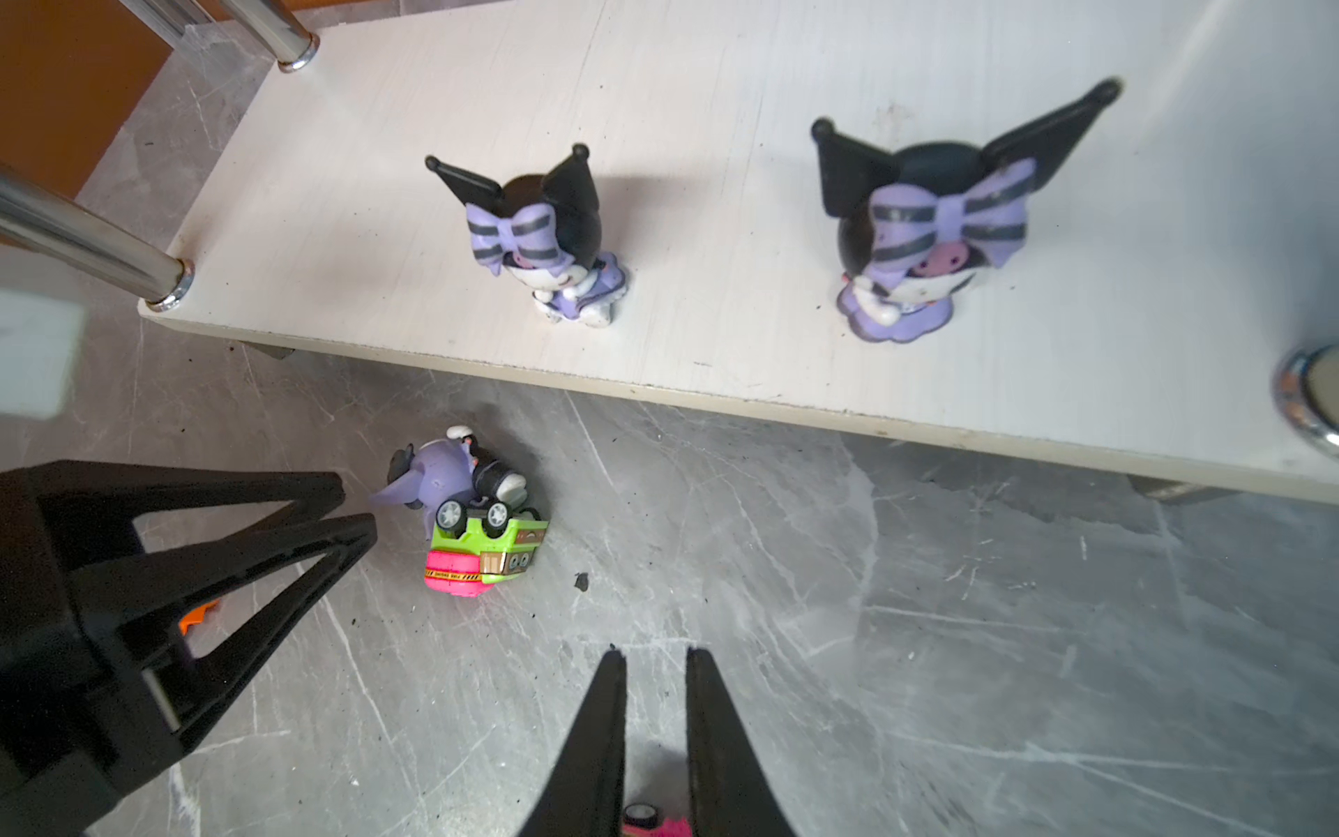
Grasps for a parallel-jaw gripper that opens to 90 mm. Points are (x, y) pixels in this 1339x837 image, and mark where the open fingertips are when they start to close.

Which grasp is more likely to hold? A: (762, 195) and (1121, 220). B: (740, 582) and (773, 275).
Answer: A

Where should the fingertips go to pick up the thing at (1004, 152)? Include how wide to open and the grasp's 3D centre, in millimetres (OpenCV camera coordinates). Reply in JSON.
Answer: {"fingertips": [[883, 135], [931, 377]], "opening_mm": 67, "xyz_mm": [62, -37, 116]}

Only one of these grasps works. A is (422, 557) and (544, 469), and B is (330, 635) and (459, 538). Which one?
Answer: A

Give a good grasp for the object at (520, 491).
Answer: [[414, 555], [545, 460]]

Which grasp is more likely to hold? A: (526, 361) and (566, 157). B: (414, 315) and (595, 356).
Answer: A

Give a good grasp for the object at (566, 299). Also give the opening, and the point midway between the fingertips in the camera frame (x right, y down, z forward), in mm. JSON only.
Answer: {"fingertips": [[471, 354], [607, 156]], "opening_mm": 78, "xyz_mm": [-37, -47, 155]}

